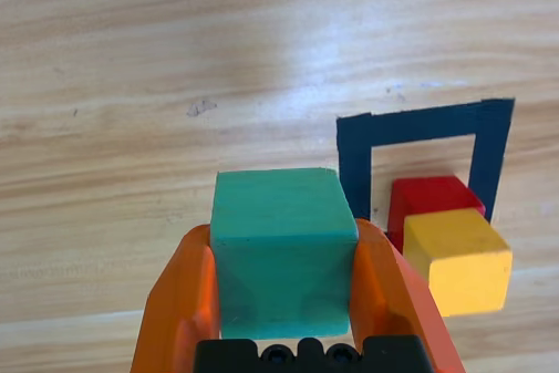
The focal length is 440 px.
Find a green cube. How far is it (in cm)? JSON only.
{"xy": [281, 250], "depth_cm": 12.2}
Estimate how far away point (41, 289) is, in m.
0.31
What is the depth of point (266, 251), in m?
0.12
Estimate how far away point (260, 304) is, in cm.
13.2
